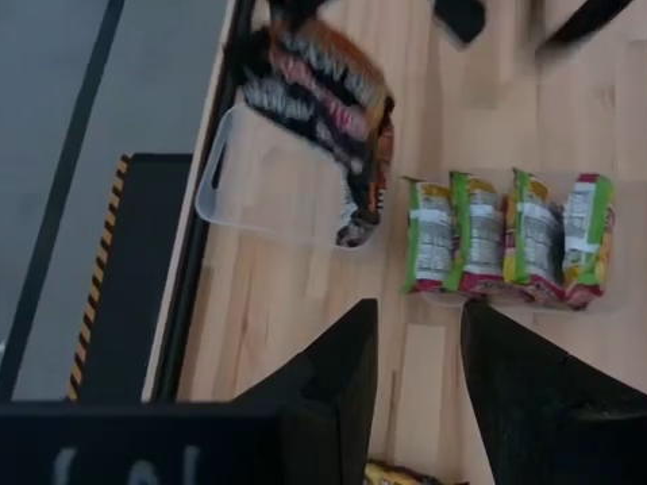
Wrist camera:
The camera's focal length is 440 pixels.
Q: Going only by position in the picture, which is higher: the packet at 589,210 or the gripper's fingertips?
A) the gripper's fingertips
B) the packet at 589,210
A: B) the packet at 589,210
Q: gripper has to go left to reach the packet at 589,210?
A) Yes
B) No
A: B) No
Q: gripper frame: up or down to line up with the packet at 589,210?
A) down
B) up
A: A) down
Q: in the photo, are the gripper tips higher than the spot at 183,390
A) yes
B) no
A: A) yes
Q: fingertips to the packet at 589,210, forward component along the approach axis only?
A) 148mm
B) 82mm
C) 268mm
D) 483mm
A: C) 268mm
